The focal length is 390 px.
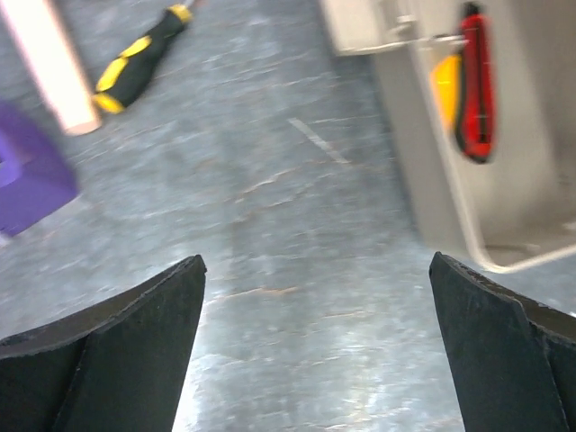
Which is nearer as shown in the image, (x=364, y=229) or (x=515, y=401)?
(x=515, y=401)

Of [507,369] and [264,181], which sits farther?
[264,181]

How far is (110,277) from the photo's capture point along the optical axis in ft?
1.053

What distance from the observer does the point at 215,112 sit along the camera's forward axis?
0.345 m

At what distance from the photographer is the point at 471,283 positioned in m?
0.106

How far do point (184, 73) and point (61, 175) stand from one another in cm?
12.9

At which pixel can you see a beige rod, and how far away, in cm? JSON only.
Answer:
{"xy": [49, 64], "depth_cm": 30.5}

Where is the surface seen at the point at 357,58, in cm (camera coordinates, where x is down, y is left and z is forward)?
(-14.9, -6.7, 36.6)

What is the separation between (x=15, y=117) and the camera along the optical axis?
11.85 inches

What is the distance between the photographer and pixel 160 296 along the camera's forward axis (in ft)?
0.361

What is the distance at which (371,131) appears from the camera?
0.359 m

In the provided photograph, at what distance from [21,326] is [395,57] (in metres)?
0.349

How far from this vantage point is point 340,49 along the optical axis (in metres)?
0.260

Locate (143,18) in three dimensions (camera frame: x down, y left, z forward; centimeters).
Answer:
(-17.0, 12.3, 34.6)

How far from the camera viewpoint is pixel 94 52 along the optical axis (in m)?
0.338

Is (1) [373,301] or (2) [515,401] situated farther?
(1) [373,301]

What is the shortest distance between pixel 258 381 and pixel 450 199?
21.1 cm

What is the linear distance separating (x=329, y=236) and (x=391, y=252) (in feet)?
0.197
